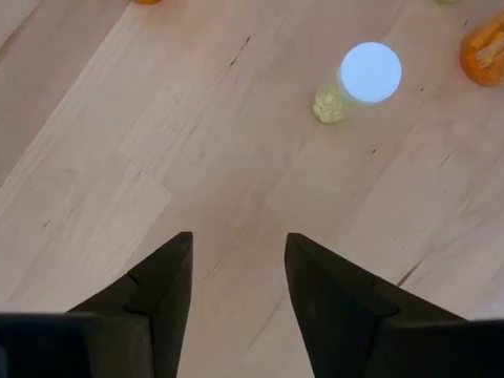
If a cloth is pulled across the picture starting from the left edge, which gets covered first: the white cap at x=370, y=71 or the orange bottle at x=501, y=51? the white cap
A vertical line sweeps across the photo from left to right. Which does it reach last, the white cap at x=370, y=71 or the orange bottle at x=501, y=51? the orange bottle
